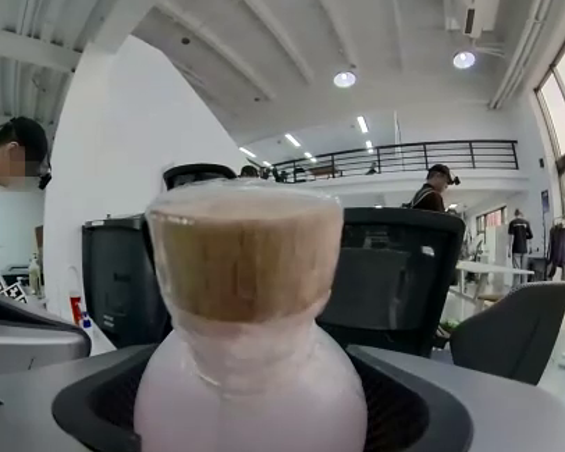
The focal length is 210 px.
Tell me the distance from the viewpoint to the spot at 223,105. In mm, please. 5840 millimetres
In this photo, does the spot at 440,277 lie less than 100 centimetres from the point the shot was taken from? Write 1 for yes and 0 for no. 1
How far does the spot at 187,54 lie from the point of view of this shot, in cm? 398.6 centimetres
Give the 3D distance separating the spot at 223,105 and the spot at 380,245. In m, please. 6.840 metres
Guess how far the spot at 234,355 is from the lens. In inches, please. 2.4 inches
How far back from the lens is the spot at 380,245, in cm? 46.6 centimetres
